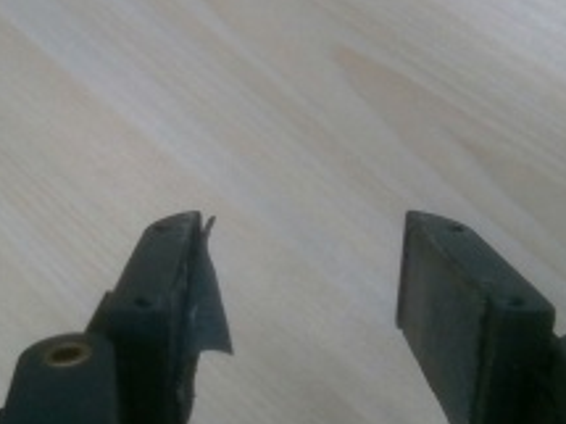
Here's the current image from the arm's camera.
Okay, the spot at (51, 254) versus the spot at (488, 351): which one's closer to the camera?
A. the spot at (488, 351)
B. the spot at (51, 254)
Answer:
A
i need the depth for the spot at (538, 64)
A. 10.7 centimetres
B. 35.4 centimetres
C. 19.5 centimetres
Answer:
C
Quick check: how far is the spot at (488, 351) from the spot at (269, 259)?
A. 4.7 centimetres
B. 9.6 centimetres
Answer:
B
